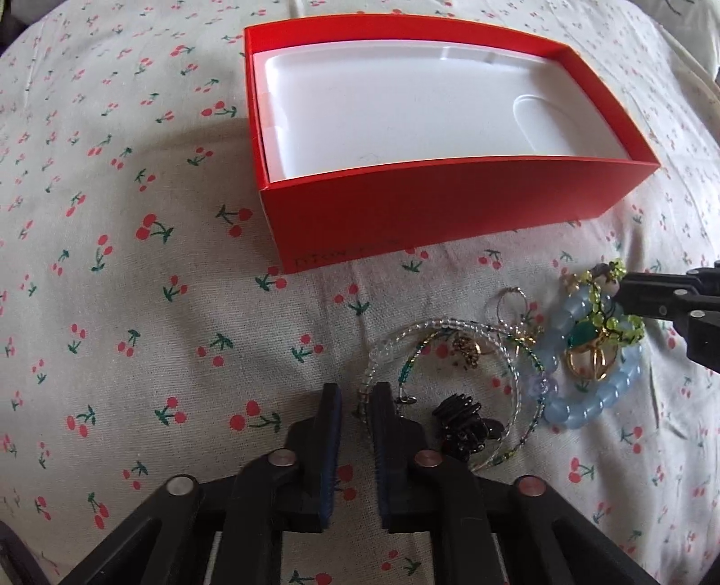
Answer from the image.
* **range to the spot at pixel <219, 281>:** 12.1 centimeters
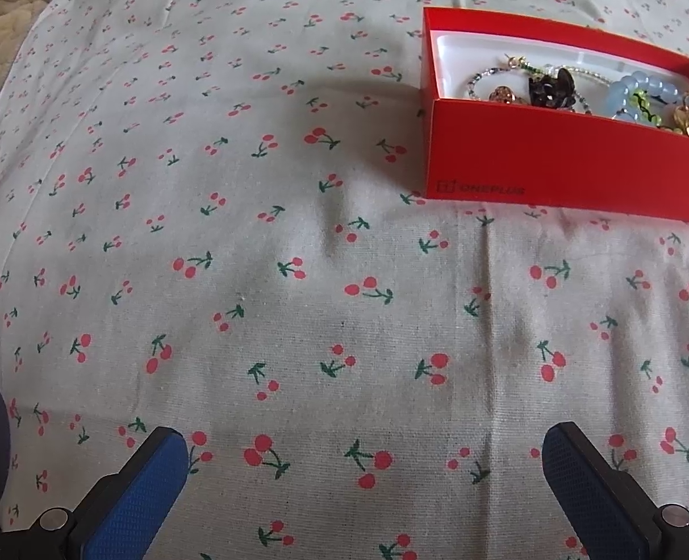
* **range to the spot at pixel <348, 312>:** 16.4 centimeters
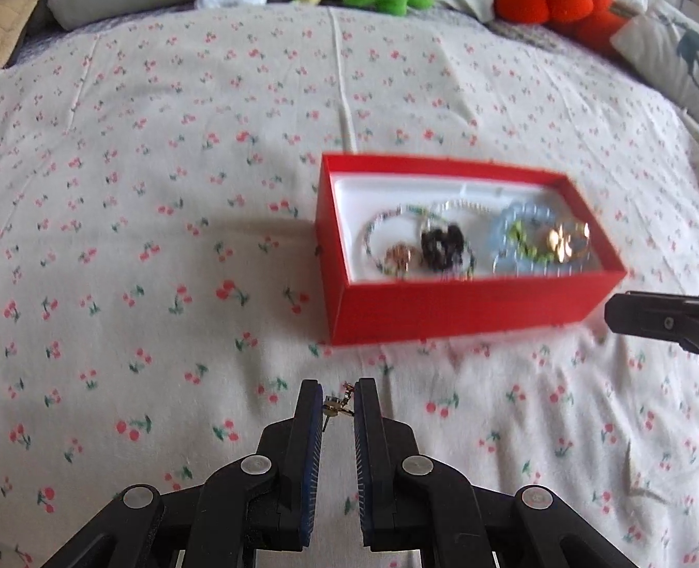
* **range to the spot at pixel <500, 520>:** 6.4 centimeters
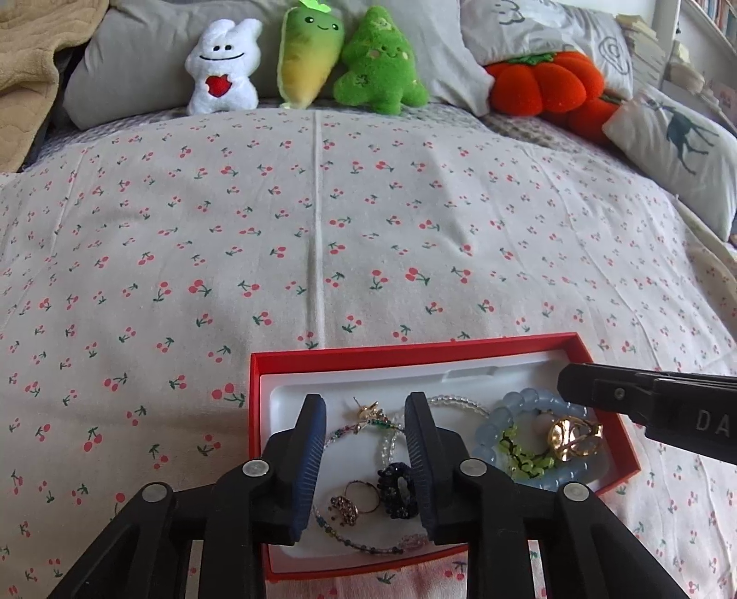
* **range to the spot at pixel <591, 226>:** 35.6 centimeters
